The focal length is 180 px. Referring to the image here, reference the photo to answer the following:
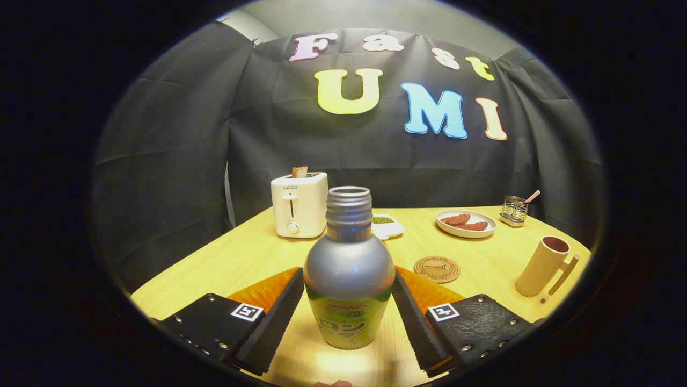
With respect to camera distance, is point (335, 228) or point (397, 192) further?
point (397, 192)

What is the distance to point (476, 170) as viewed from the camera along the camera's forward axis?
2.176 feet

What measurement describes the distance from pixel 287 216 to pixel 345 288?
300mm

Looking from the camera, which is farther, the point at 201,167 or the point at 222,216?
the point at 222,216

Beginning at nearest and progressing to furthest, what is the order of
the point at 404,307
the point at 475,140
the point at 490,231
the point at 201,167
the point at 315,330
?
the point at 404,307 → the point at 315,330 → the point at 490,231 → the point at 201,167 → the point at 475,140

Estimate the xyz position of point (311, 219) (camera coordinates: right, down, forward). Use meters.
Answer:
(-0.082, 0.046, 0.375)

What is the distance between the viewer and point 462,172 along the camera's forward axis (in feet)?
2.195

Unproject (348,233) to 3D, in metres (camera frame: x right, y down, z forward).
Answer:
(0.000, 0.022, 0.100)

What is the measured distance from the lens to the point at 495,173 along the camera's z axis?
660mm

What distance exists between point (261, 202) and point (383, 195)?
533 mm

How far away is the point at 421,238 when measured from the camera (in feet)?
1.243

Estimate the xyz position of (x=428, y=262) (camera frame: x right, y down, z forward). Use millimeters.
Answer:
(143, 126, 275)

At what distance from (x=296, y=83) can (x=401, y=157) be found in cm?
62.1

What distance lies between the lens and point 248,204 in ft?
2.376

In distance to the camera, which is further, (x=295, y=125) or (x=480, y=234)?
(x=295, y=125)

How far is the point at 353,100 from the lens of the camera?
2.044 ft

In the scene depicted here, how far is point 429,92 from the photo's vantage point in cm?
60.4

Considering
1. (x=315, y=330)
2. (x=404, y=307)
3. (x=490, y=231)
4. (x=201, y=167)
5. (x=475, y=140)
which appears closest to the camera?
(x=404, y=307)

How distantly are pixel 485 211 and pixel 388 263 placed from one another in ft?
2.279

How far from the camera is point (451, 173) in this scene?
0.672 m

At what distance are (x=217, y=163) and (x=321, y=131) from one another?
49.8 centimetres

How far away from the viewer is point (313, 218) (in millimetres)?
378

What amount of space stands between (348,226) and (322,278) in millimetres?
39
